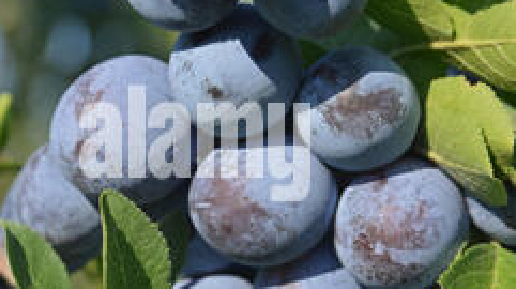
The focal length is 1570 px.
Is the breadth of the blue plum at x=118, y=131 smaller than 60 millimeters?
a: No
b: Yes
b
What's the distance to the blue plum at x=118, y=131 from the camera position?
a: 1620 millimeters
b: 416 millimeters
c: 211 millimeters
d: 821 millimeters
b
